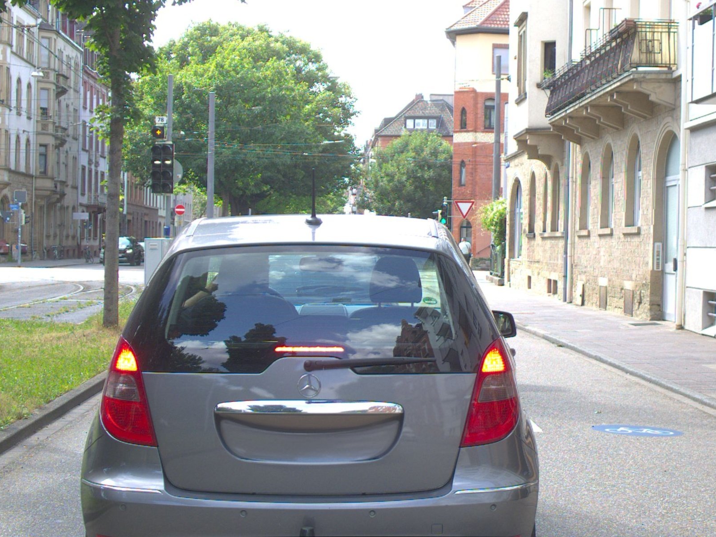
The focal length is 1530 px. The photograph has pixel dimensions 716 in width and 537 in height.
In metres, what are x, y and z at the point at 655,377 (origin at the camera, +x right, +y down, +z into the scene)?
(3.46, 1.26, 17.77)

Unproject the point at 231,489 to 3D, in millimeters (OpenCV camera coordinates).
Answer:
(-458, 793, 5551)

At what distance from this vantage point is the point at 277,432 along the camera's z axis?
18.2 ft

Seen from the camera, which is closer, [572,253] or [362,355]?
[362,355]

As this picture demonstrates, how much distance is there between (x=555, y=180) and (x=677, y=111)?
1655cm

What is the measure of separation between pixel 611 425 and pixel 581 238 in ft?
86.4

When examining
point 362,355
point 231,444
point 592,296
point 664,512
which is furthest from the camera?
point 592,296

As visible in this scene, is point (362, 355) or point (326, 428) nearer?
point (326, 428)

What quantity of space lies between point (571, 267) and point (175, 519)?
119ft

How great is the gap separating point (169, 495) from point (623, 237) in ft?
95.5

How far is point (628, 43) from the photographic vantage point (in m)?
29.6

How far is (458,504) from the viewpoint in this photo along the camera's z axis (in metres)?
5.51

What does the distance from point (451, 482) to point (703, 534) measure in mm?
3075

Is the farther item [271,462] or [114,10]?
[114,10]

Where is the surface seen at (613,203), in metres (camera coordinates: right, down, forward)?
(5.90, -1.48, 35.39)

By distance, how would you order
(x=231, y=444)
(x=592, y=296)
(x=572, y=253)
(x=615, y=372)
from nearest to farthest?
(x=231, y=444), (x=615, y=372), (x=592, y=296), (x=572, y=253)

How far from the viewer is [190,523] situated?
218 inches

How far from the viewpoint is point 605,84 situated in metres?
31.6

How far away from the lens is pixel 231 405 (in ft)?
18.3

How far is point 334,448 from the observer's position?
18.1 feet

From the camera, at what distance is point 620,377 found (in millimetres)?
18150

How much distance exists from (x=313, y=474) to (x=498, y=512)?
69cm

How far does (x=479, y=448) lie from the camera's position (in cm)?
556
